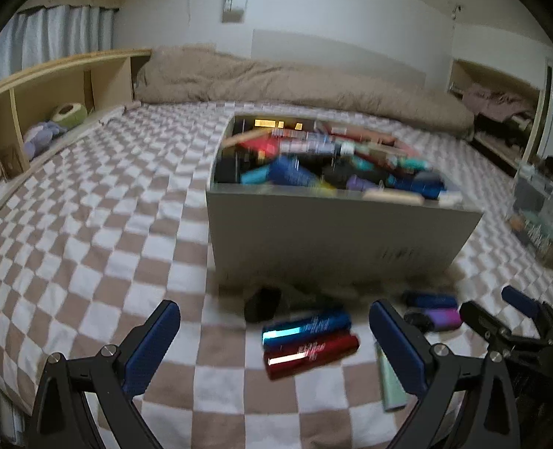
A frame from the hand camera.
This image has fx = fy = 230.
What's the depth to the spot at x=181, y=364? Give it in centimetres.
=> Approximately 14.2cm.
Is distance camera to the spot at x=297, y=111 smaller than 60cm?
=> No
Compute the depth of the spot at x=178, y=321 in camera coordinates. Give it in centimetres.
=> Estimated at 10.0cm.
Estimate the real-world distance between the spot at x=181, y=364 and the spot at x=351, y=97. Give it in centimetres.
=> 112.4cm or so.
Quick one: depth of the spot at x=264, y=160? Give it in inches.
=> 8.6in, roughly.
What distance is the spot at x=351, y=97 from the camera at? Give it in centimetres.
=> 90.8cm, roughly.
